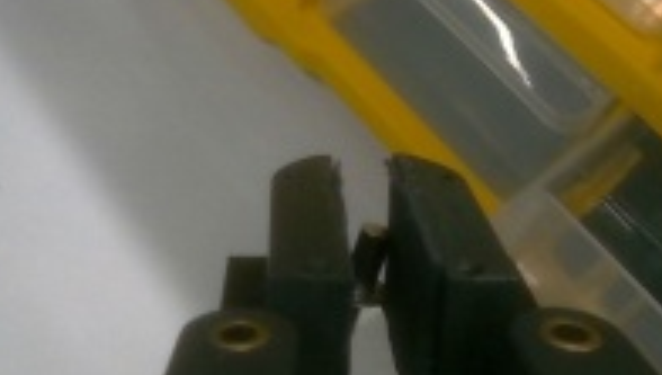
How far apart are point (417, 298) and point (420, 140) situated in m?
0.190

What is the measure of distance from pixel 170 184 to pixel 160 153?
0.55 inches

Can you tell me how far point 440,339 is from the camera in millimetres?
79

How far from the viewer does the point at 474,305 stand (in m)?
0.077

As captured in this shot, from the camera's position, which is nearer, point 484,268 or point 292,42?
point 484,268

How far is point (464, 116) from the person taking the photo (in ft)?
0.835

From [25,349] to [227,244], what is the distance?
3.03 inches

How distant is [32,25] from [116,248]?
0.109 m

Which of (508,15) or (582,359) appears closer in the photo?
(582,359)

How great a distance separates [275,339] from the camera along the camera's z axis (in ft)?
0.227

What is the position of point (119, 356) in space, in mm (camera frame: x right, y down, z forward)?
(-71, 56, 244)

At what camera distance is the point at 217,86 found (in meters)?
0.298

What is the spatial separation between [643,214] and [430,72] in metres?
0.089

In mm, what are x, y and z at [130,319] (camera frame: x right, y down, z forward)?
(-69, 45, 250)

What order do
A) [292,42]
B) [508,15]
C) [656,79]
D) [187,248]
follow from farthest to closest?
1. [292,42]
2. [187,248]
3. [508,15]
4. [656,79]

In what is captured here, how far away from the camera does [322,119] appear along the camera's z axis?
0.298 metres

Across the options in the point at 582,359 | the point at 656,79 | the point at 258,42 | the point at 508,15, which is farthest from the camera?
the point at 258,42

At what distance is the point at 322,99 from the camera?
0.992 ft

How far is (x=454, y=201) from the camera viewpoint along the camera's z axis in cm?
9.4

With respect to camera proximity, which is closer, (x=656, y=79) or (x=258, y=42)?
(x=656, y=79)

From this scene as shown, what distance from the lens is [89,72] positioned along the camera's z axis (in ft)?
0.961

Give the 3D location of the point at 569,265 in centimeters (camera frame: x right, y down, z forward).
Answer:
(5.9, 1.9, 18.6)

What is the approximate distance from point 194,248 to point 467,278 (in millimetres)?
199
